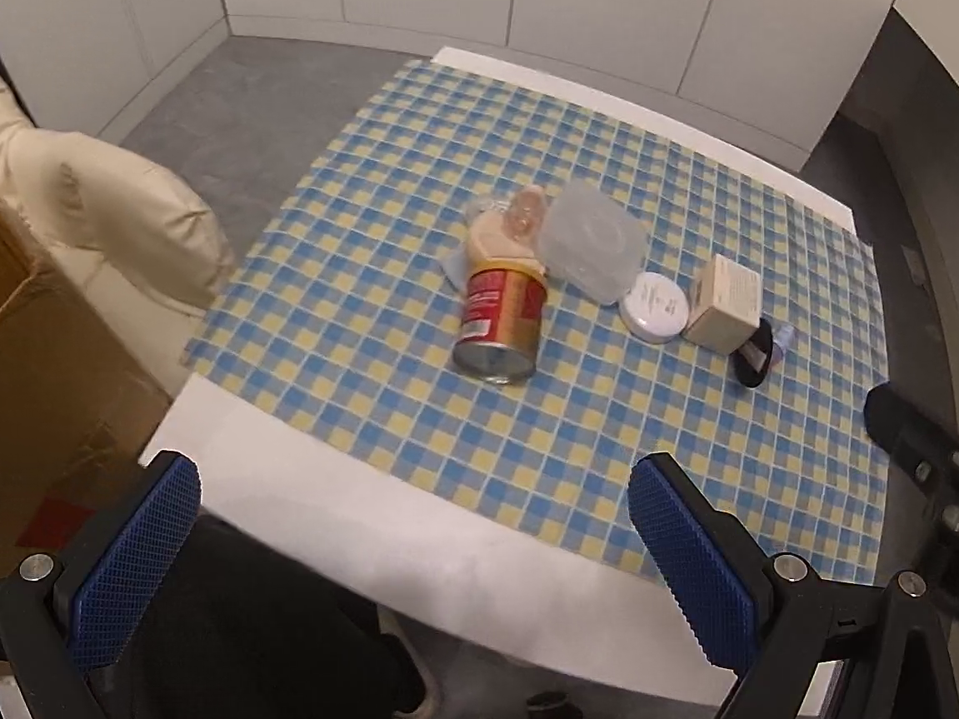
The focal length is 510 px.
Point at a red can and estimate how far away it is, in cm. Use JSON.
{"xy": [497, 343], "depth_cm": 30.0}
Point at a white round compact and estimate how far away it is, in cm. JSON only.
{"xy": [655, 309], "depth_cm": 35.4}
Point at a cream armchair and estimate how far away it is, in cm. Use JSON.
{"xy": [146, 249], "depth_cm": 38.4}
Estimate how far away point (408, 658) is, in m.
0.587
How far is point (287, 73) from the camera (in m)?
1.291
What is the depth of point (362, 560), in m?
0.286
